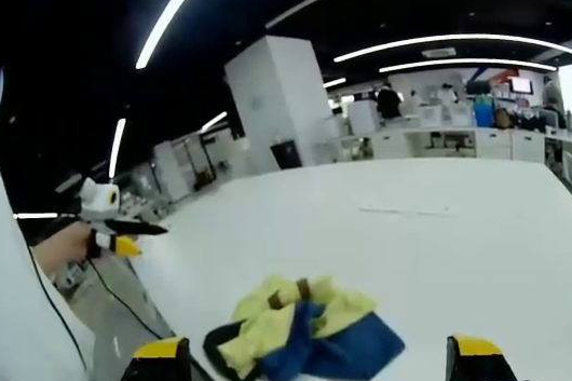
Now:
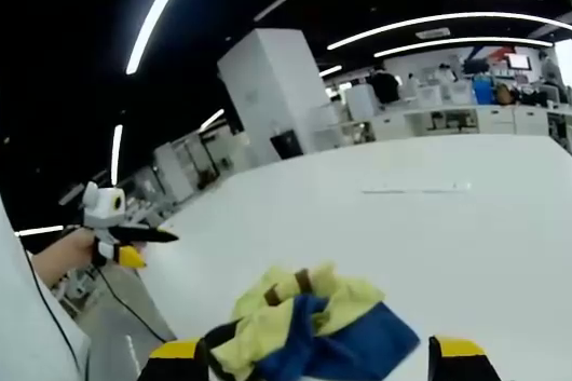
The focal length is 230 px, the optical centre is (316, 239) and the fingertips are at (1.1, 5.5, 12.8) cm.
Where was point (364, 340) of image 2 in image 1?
[356, 343]
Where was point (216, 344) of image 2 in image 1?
[221, 342]
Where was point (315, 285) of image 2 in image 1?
[313, 293]
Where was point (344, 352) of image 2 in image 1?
[339, 353]
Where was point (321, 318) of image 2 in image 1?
[318, 323]
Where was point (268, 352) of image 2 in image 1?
[270, 350]
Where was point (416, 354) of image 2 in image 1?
[400, 358]
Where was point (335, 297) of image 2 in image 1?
[331, 305]
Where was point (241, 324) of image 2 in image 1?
[245, 324]
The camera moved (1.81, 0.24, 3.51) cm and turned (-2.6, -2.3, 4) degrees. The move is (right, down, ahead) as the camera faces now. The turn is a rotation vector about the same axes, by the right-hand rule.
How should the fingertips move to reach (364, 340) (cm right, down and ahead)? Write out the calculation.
Match in image 1: (356, 343)
Lens distortion: too large to triangulate
Depth: about 25.4 cm
Right of the camera: about 5.8 cm
Down from the camera: about 12.1 cm
Offset = (right, down, depth) - fingertips = (5.8, 12.1, 25.4) - (1.1, 5.5, 12.8) = (4.7, 6.6, 12.6) cm
Between the fingers? no
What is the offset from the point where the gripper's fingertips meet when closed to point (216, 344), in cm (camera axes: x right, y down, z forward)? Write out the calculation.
Match in image 1: (221, 342)
Lens distortion: too large to triangulate
Depth: about 29.4 cm
Right of the camera: about -15.0 cm
Down from the camera: about 15.7 cm
Offset = (right, down, depth) - fingertips = (-15.0, 15.7, 29.4) - (1.1, 5.5, 12.8) = (-16.1, 10.2, 16.6) cm
Between the fingers? no
